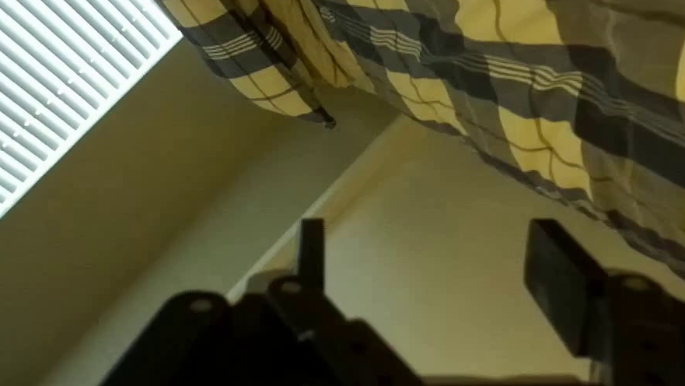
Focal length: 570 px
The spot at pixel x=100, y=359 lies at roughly 2281 mm from the camera.
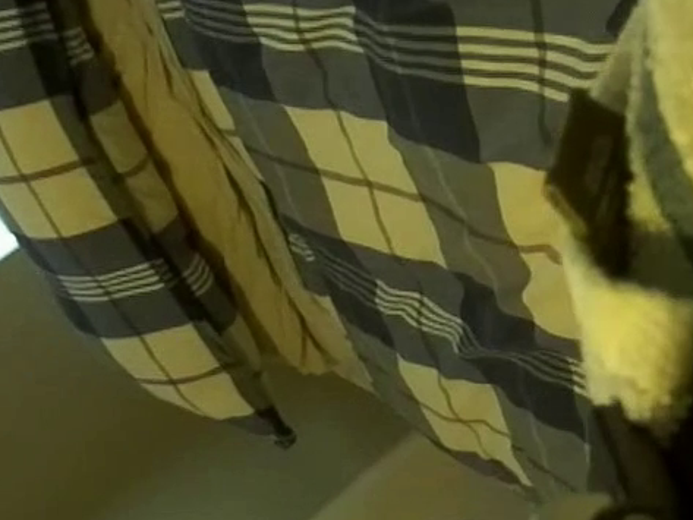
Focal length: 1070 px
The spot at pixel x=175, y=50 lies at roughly 1227 mm from the camera.
